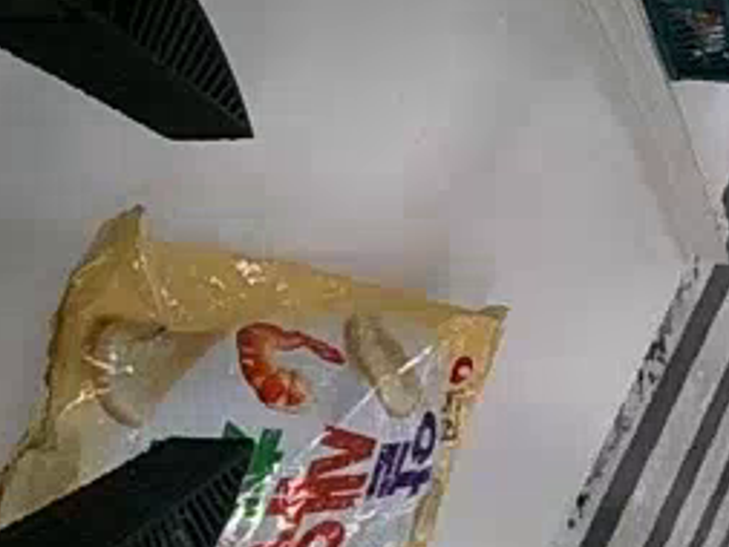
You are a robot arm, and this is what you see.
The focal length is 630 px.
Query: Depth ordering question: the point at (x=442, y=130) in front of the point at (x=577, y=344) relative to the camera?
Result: yes
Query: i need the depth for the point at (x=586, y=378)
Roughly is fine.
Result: 56 cm
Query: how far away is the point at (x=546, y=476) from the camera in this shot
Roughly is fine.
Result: 55 cm
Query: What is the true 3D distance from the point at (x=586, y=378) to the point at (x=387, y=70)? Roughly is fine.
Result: 36 cm
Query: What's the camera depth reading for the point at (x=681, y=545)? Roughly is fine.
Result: 364 cm
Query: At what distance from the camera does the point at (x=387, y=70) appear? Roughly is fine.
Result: 33 cm
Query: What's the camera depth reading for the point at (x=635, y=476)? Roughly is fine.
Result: 279 cm
